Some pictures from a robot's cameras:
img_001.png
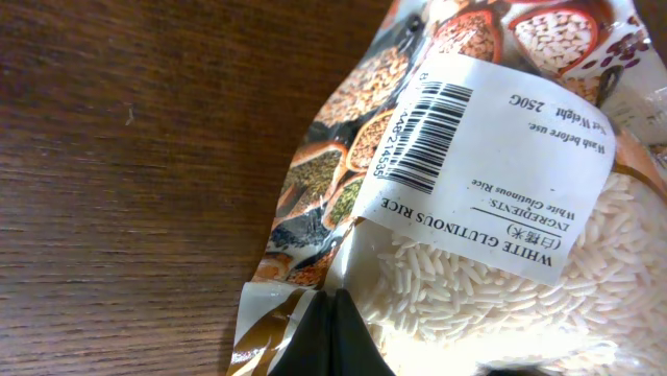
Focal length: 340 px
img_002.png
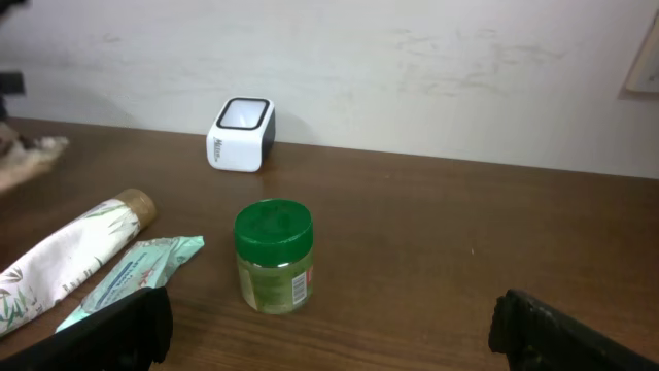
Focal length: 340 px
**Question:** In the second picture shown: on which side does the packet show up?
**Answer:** left

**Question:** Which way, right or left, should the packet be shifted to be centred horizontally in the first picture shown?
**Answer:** left

